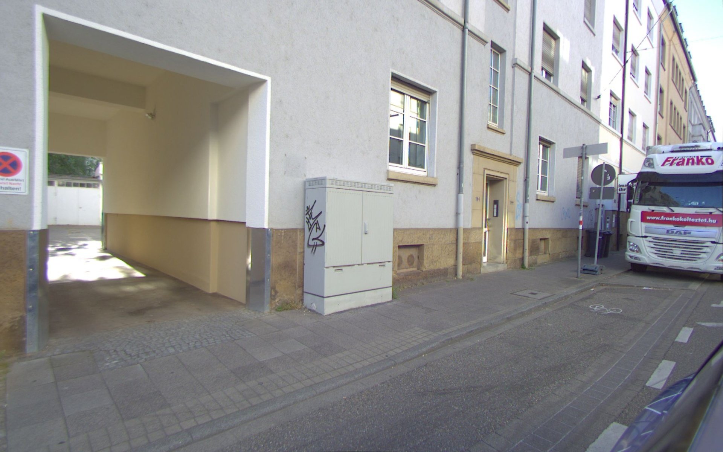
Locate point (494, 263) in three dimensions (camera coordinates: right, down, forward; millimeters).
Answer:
(3595, 1049, 9732)

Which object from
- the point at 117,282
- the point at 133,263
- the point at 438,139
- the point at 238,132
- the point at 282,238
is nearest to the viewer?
the point at 282,238

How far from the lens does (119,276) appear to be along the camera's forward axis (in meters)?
7.37

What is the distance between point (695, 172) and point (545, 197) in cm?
362

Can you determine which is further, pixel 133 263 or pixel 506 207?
pixel 506 207

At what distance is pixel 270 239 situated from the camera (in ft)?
16.6

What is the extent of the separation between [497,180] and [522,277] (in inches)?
109

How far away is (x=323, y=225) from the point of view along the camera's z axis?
203 inches

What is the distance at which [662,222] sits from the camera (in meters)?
10.4

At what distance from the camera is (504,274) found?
892 cm

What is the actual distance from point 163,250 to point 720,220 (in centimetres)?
1353

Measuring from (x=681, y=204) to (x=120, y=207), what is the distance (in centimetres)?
1569

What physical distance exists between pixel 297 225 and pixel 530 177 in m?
7.90

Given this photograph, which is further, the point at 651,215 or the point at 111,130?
the point at 111,130

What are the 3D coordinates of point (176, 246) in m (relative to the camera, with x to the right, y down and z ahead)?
(-3.65, 0.48, 7.58)

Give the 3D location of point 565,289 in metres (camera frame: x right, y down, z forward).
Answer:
(4.14, 1.30, 7.44)

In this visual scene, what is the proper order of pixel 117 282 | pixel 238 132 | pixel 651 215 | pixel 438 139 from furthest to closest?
pixel 651 215 → pixel 438 139 → pixel 117 282 → pixel 238 132

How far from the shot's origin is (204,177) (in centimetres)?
631

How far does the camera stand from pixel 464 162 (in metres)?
8.36

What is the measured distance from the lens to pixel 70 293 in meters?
5.82

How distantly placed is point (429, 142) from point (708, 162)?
7976 mm

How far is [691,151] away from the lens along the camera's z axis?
10.2m

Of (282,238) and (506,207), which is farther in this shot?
(506,207)
